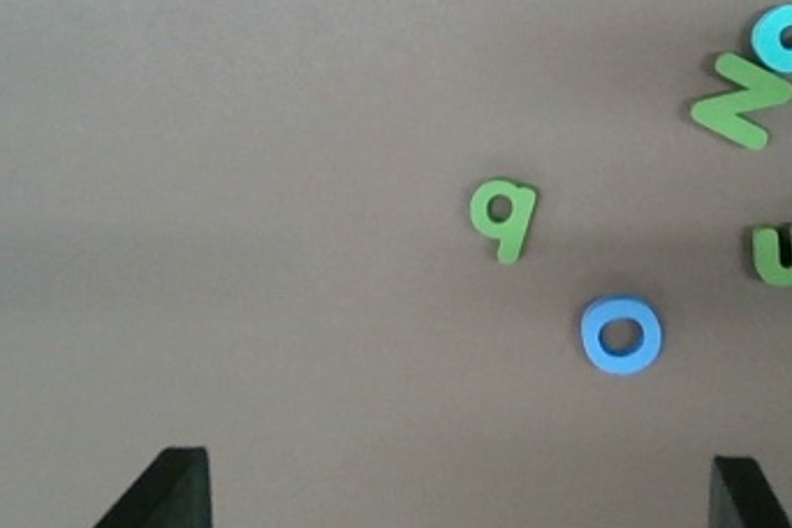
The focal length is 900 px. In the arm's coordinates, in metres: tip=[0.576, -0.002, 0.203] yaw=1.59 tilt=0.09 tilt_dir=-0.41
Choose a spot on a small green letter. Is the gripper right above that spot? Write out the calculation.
Small green letter: at (506, 228)
Spot straight below the gripper: (508, 235)
Gap right in the image ≈ -0.001 m
Gap up in the image ≈ 0.003 m
Image right, in the arm's axes = (cos(yaw), sin(yaw)) = (cos(1.59), sin(1.59)) = (-0.019, 1.000)
Image up, in the arm's axes = (-sin(yaw), cos(yaw)) = (-1.000, -0.019)
Move = gap right × image right + gap up × image up = -0.001 × (-0.019, 1.000) + 0.003 × (-1.000, -0.019) = (-0.003, -0.001) m
Target = tip + move = (0.576, -0.002) + (-0.003, -0.001) = (0.573, -0.003) m
Length of the move = √((-0.003)² + (-0.001)²) = 0.003 m
Lined up (within 0.02 m)? 0.003 < 0.02, so yes
